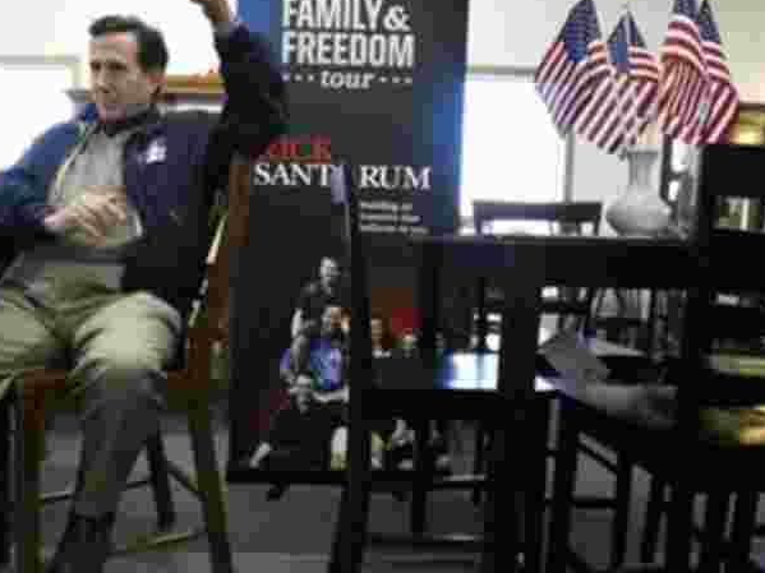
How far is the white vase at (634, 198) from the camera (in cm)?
173.6
